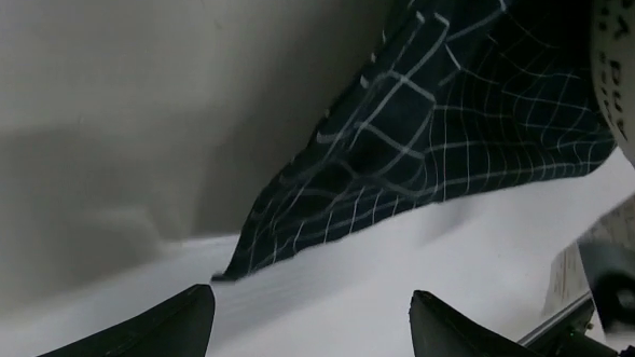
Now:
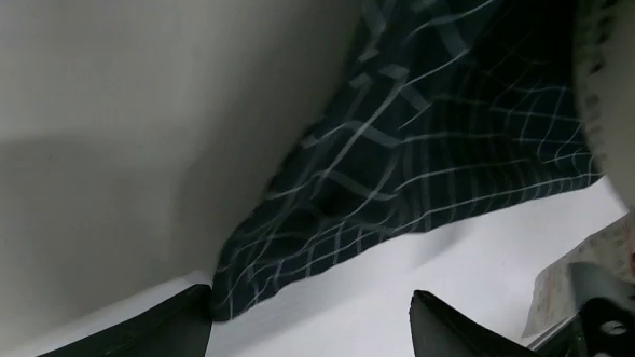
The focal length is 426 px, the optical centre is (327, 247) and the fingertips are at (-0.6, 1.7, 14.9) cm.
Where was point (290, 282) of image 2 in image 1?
[308, 246]
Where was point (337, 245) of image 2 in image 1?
[354, 214]
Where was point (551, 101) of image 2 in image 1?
[557, 89]
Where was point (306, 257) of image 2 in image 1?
[326, 221]
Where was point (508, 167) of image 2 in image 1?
[518, 148]
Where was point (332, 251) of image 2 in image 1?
[350, 219]
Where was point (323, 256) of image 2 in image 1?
[341, 223]
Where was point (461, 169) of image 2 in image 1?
[477, 144]
